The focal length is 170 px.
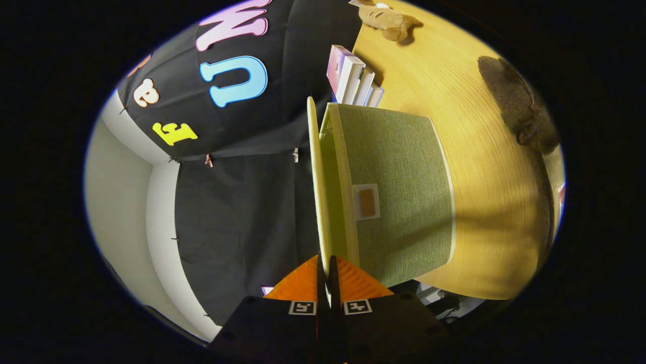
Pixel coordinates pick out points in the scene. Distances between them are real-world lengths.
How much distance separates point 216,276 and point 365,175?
1.30 metres

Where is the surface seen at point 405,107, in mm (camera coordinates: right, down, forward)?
(160, -190, 276)

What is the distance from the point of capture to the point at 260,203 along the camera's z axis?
3.325 feet

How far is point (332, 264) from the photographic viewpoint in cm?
11.4

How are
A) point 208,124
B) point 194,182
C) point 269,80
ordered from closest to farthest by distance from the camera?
point 269,80
point 208,124
point 194,182

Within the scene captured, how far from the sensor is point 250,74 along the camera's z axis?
1.583 feet

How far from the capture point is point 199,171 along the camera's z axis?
1030mm

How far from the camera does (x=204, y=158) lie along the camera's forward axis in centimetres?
106.1

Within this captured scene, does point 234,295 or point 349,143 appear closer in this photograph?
point 349,143

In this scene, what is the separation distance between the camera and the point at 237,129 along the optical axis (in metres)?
0.87

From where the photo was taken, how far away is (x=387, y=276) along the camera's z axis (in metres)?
0.15

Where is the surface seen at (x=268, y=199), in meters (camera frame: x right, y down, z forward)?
(-0.383, 0.080, 1.027)

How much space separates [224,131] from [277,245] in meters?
0.90

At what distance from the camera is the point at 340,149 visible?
16.3cm

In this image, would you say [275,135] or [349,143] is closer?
[349,143]

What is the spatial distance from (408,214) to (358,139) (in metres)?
0.11

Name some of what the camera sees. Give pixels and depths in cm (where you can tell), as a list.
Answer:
- wooden table (494, 212)
- black cloth wall (242, 202): 100.4 cm
- dark brown shoe (522, 114)
- green fabric storage box (404, 167): 17.7 cm

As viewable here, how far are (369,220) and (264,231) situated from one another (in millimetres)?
959
